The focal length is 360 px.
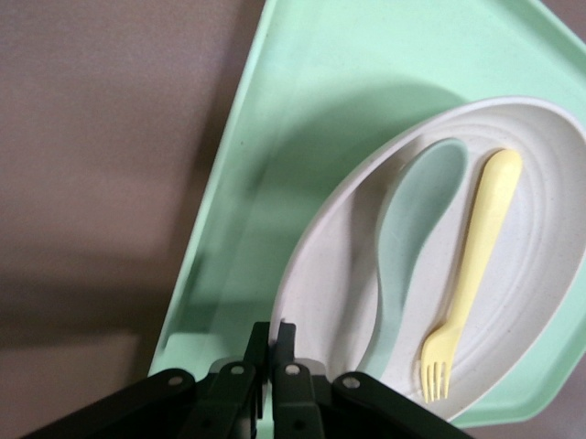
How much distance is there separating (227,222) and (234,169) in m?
0.023

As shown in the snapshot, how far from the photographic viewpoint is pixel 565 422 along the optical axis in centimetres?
38.5

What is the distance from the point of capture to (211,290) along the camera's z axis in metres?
0.160

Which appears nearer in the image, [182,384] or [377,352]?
[182,384]

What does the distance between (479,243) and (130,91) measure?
0.175 m

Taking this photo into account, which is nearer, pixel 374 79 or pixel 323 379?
pixel 323 379

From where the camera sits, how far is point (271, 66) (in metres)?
0.138

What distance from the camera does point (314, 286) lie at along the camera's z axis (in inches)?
6.23

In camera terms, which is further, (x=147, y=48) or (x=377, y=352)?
(x=377, y=352)

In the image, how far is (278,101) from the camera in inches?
5.64

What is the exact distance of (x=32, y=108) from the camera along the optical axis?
0.381 feet

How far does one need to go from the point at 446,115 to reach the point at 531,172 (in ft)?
0.259

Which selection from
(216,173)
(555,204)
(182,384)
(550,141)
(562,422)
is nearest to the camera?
(182,384)

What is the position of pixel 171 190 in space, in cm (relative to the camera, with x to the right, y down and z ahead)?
(-5.0, -1.3, 14.3)

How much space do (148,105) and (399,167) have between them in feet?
0.336

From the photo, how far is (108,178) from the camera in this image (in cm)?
13.2

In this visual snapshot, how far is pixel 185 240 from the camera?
0.500 ft

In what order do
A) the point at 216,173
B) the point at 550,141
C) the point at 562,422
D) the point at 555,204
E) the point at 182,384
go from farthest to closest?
the point at 562,422 > the point at 555,204 > the point at 550,141 > the point at 216,173 > the point at 182,384

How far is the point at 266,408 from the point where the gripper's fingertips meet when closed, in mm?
26

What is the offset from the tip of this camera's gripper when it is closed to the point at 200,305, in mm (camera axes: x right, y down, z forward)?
(-33, -25, -4)

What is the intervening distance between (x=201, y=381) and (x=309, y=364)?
0.127ft

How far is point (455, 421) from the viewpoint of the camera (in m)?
0.279

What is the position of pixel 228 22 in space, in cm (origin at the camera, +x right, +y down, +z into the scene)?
(-2.5, -7.4, 13.0)

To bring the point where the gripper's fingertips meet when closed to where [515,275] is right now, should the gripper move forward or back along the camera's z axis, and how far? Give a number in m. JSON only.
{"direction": "forward", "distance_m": 0.052}

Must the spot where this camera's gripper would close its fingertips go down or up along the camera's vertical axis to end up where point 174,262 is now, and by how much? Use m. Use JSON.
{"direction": "up", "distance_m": 0.045}

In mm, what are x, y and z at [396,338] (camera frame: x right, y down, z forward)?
(56, 64, 196)
